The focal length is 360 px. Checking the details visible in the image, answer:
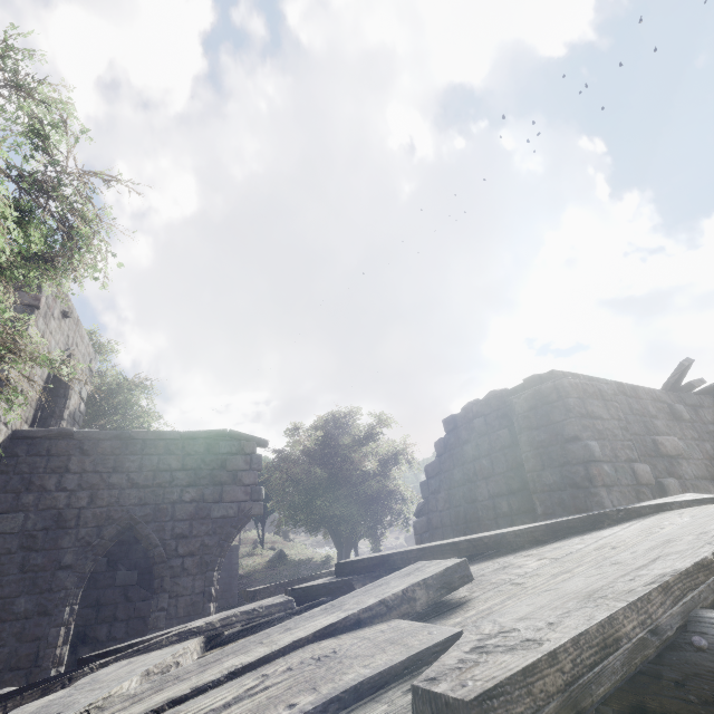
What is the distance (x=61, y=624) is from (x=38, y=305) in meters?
7.41

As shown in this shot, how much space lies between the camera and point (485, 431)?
8156 mm

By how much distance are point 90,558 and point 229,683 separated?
951 cm

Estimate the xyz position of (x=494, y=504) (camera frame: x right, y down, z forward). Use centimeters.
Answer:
(297, 319, 770)

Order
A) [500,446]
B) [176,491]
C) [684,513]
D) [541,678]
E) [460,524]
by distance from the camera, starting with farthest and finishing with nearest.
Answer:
[176,491]
[460,524]
[500,446]
[684,513]
[541,678]

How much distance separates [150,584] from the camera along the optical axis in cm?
1077

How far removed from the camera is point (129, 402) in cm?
1510

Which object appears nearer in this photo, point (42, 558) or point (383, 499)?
point (42, 558)

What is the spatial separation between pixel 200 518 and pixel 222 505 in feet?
1.93

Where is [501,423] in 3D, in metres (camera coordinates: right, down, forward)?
(3.15, 1.45, 7.78)

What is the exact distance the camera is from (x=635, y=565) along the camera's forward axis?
1.43 m

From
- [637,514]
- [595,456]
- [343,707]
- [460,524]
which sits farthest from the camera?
[460,524]

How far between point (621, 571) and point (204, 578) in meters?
9.92

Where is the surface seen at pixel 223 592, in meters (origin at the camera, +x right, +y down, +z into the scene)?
(-7.57, 13.39, 20.27)

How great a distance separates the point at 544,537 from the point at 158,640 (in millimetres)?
2958

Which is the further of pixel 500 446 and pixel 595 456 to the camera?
pixel 500 446

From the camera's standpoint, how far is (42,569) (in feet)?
25.5

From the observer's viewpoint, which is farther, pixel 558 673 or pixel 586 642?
pixel 586 642

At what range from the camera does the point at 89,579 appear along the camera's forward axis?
10.1 metres

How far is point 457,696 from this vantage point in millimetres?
745

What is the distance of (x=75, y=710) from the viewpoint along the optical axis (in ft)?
4.31

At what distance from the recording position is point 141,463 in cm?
939

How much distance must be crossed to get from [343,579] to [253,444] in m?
8.23
